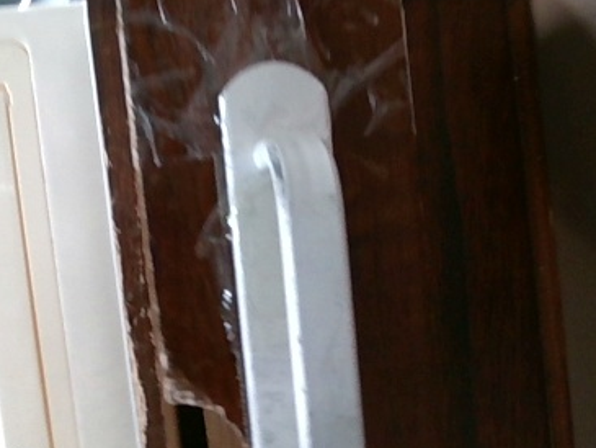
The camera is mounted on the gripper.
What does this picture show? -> It shows a close-up of a bar handle on a wooden surface with clear tape or film around it and a damaged edge.
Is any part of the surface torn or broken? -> Yes, near the lower left.
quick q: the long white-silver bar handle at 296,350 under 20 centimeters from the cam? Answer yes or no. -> yes
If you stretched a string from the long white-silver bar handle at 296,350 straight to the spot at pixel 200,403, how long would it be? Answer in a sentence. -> The segment joining the long white-silver bar handle at 296,350 and the spot at pixel 200,403 has a length of 4.5 centimeters.
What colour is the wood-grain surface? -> It is dark reddish brown.
